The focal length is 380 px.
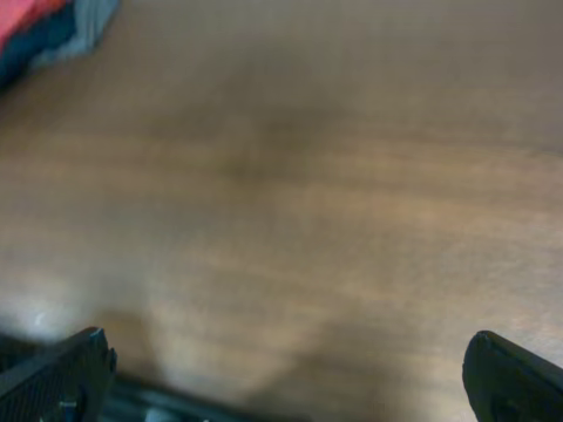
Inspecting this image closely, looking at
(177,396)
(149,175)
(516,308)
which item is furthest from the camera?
(149,175)

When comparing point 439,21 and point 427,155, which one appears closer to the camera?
point 427,155

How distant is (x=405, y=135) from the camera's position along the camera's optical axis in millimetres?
454

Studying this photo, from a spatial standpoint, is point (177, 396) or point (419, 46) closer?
point (177, 396)

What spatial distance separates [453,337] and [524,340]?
63mm

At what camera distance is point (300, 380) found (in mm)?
394

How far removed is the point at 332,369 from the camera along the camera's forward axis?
15.31 inches

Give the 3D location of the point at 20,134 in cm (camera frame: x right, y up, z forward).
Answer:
(-44.5, 13.1, 64.9)

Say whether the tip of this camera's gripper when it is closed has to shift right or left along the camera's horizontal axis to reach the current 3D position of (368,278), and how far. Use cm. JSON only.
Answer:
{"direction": "right", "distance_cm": 9.3}

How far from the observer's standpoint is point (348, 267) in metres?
0.419

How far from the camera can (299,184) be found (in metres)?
0.471

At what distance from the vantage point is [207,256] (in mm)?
473

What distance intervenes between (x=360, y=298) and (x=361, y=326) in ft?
0.095

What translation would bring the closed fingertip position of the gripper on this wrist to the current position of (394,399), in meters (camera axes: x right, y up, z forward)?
(0.108, -0.147, 0.269)

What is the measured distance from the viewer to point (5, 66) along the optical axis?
0.646m

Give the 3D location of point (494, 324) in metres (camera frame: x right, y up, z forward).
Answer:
(0.205, -0.109, 0.362)

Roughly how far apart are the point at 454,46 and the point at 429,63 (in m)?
0.039

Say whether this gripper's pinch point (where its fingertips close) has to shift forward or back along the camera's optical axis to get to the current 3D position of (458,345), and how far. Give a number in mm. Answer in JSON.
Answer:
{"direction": "forward", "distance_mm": 270}

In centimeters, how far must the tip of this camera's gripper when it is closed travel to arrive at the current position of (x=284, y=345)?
33.4

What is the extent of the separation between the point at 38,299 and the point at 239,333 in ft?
0.989

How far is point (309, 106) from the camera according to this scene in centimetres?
50.7

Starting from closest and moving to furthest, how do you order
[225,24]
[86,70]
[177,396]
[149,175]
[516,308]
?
[516,308] < [177,396] < [149,175] < [225,24] < [86,70]

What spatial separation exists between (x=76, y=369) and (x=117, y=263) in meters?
0.459

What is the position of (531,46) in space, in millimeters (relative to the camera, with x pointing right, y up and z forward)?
(301, 198, 448)

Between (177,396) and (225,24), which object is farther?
(225,24)

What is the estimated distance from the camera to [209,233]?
0.483 meters

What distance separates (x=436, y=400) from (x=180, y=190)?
0.387m
